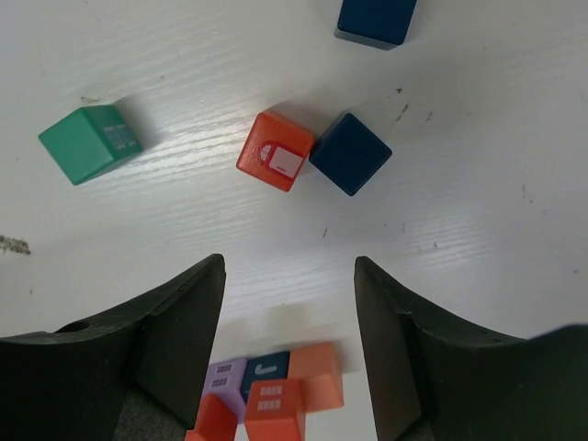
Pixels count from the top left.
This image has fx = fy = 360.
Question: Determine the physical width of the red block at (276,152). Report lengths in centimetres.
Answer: The physical width of the red block at (276,152) comes out to 2.9 centimetres.

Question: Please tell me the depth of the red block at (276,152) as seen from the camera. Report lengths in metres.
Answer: The distance from the camera to the red block at (276,152) is 0.173 metres.

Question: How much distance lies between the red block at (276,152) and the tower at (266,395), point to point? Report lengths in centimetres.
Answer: The 3D distance between the red block at (276,152) and the tower at (266,395) comes to 14.0 centimetres.

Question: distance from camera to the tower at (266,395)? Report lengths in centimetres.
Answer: The distance between the lens and the tower at (266,395) is 20.9 centimetres.

